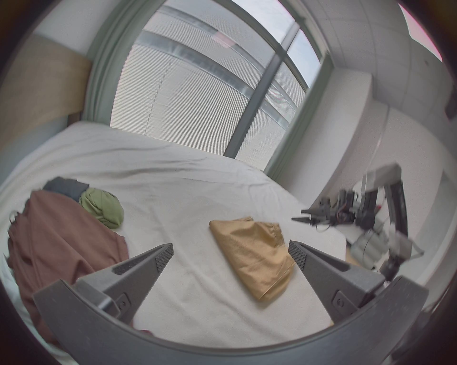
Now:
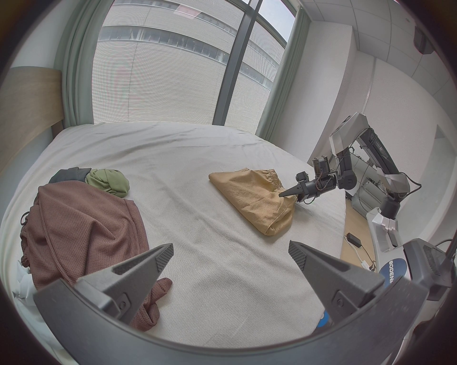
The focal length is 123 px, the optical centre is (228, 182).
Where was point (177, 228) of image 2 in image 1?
[166, 280]
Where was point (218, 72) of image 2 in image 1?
[240, 105]
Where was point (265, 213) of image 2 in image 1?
[263, 277]
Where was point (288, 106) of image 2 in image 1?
[299, 147]
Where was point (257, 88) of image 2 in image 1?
[273, 126]
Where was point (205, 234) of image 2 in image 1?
[194, 293]
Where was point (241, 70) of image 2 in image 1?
[262, 107]
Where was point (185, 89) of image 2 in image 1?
[205, 116]
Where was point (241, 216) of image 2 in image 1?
[236, 276]
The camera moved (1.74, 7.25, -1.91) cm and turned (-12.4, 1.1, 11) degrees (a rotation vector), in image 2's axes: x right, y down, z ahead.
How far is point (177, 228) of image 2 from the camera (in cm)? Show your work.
In image 1: (166, 280)
Lens distortion: too large to triangulate
Estimated depth ≈ 24.5 cm
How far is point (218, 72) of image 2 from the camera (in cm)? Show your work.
In image 1: (240, 105)
Lens distortion: too large to triangulate
Estimated depth ≈ 112.6 cm
